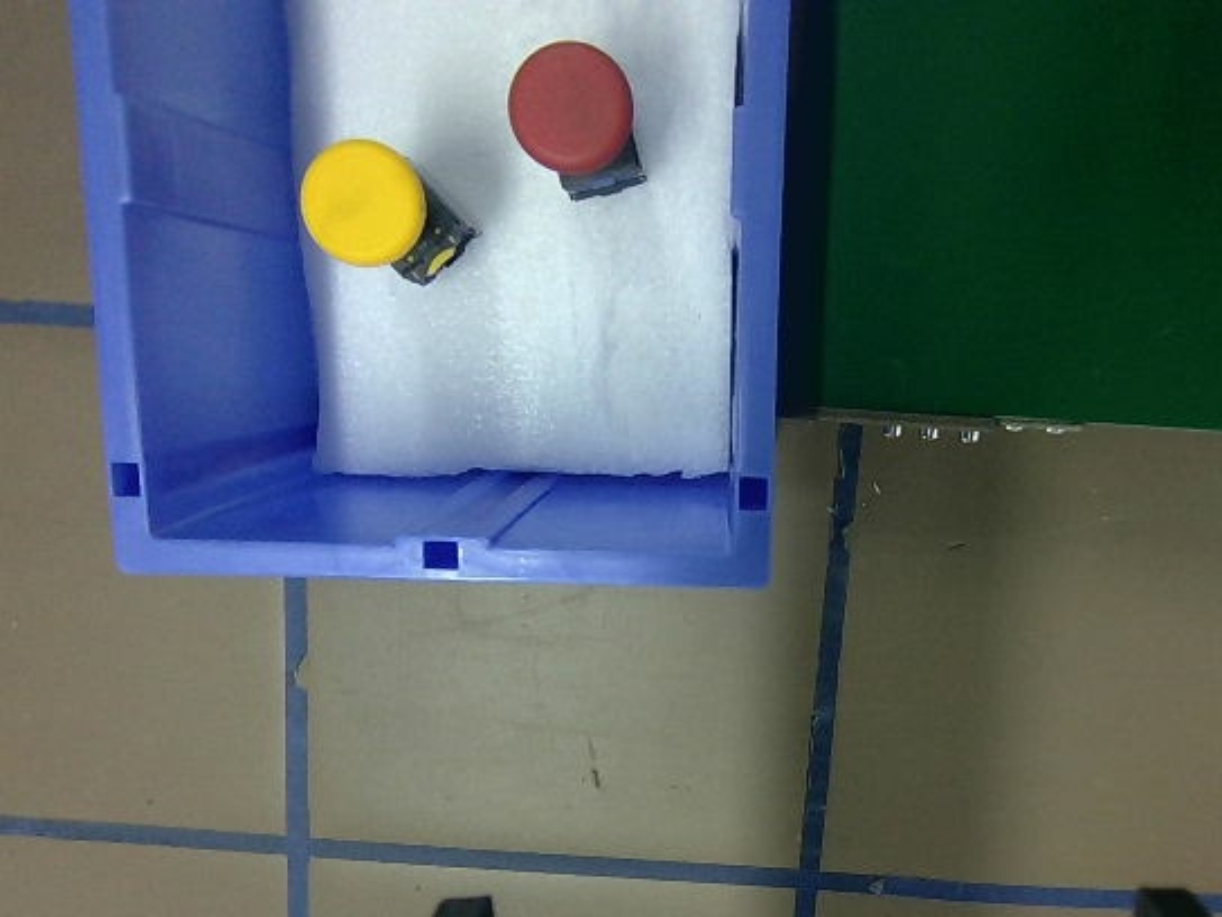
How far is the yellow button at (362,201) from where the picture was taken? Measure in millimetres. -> 325 mm
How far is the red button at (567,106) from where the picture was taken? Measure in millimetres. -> 319 mm
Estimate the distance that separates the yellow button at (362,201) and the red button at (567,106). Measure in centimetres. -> 7.0 cm
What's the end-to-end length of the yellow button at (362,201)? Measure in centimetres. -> 5.9 cm
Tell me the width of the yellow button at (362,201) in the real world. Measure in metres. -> 0.038 m
